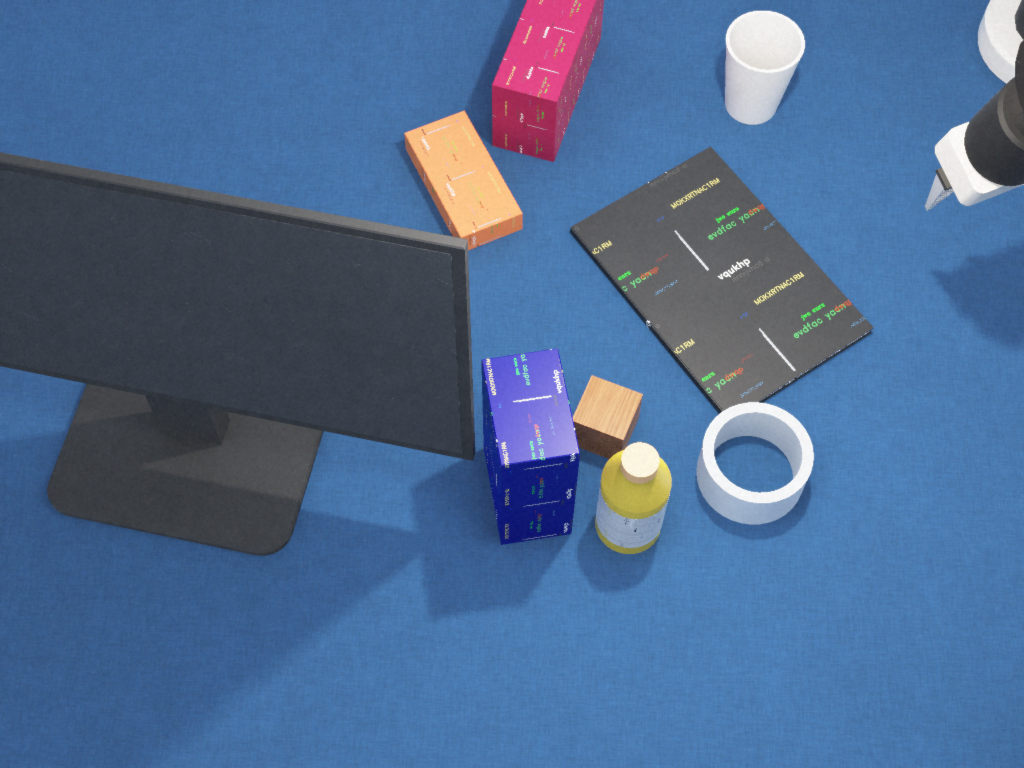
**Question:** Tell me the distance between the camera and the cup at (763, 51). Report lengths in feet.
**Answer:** 5.0 ft.

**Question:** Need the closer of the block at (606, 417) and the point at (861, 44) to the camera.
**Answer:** The block at (606, 417).

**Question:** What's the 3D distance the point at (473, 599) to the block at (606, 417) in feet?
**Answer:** 0.6 ft.

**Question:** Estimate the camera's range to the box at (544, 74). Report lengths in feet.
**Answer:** 4.7 ft.

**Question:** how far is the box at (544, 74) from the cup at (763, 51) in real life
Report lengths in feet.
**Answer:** 0.8 ft.

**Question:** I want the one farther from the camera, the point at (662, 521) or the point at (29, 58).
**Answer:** The point at (29, 58).

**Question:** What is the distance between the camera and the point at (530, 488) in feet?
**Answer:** 4.0 ft.

